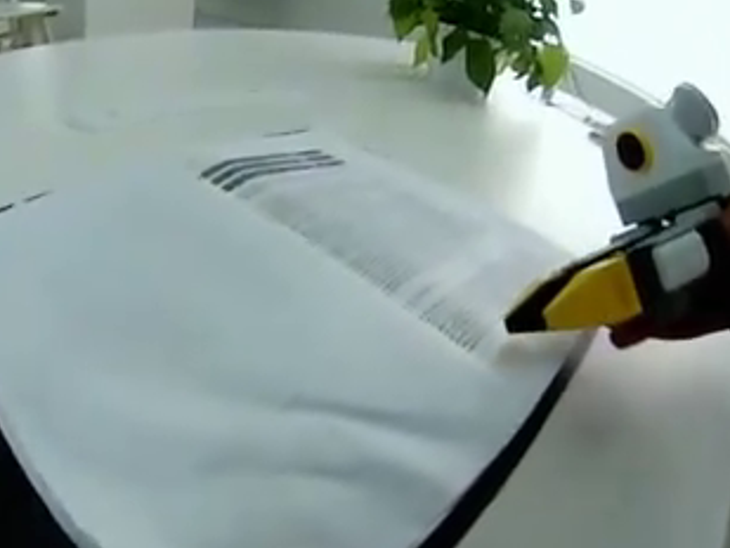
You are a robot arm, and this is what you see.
> Order the potted plant located at [480, 5] and the point at [631, 423] by distance to the camera: which is closest? Tell me briefly.
The point at [631, 423] is nearer.
> Find the distance between the blank page located at [192, 379] and the camera. Tell me briefly.
The depth is 7.4in.
> Which sits further from the lens, the point at [643, 180] or the point at [275, 88]? Tell me briefly.
Looks like the point at [275, 88].
> What depth does the camera see the point at [572, 294] at? Tell me briefly.
It's roughly 8.4in from the lens.
> Depth to the point at [471, 374], please. Tell me briefly.
That's 9.0in.
> What's the depth to the point at [301, 303]? Tell me briefly.
It's roughly 9.5in from the lens.
